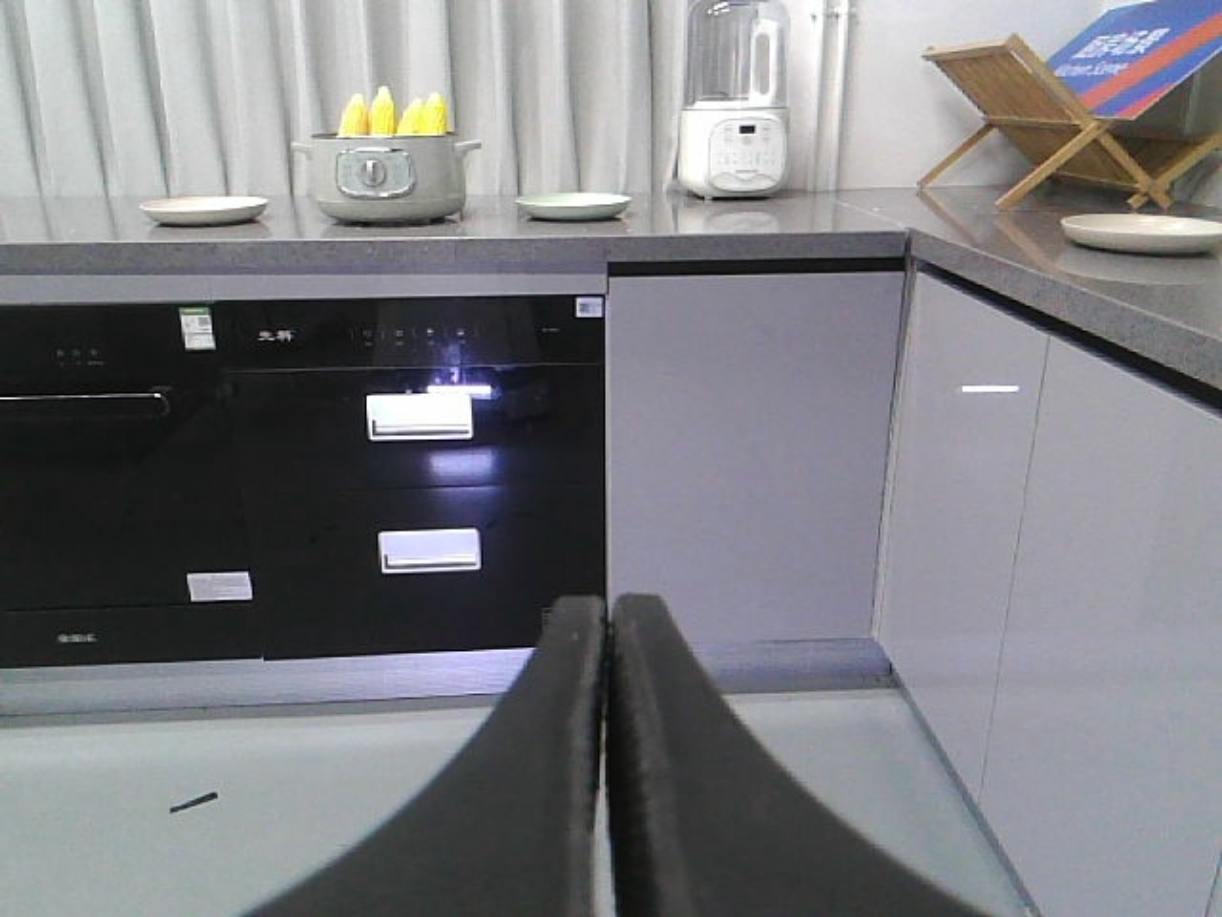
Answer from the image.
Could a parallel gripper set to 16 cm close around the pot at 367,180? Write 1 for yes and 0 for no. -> 1
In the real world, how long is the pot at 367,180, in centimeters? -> 23.9
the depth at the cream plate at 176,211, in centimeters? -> 150.2
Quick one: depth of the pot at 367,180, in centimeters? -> 146.0
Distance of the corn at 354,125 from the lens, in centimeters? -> 158.8
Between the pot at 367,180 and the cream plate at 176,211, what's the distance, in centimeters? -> 31.5
